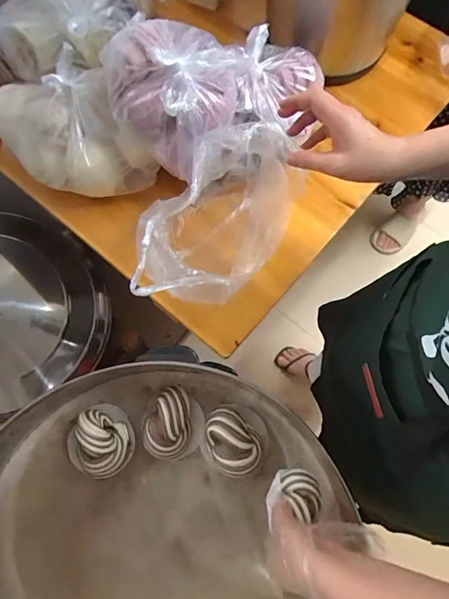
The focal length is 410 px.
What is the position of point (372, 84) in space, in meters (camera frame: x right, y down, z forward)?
(0.277, -0.401, 0.773)

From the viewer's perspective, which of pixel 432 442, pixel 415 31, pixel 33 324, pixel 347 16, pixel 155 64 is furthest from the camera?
pixel 33 324

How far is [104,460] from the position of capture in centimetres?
56.7

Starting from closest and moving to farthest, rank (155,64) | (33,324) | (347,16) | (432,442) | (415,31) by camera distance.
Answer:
(432,442) → (155,64) → (347,16) → (415,31) → (33,324)

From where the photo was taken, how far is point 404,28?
827 millimetres

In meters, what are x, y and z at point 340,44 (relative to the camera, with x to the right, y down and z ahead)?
(0.191, -0.419, 0.682)

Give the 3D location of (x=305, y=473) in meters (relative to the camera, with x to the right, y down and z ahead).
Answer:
(0.104, 0.225, 0.535)

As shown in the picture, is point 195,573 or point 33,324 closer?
point 195,573

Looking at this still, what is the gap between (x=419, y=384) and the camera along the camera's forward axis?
0.42 metres

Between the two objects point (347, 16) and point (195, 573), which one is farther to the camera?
point (347, 16)

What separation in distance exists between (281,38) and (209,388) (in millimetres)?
582

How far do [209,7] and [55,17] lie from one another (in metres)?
0.37

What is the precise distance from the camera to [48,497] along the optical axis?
571mm

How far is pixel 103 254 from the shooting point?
65.8cm

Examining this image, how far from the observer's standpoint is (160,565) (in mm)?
527

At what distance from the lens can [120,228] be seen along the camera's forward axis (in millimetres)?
655

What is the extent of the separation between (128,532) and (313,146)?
1.835 ft

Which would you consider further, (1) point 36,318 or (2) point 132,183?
(1) point 36,318

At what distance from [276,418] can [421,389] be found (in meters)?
0.25

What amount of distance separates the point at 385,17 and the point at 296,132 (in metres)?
0.35

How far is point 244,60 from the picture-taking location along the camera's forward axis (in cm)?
54.2

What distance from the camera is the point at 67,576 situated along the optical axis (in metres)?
0.55

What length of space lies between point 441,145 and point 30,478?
65.3 centimetres
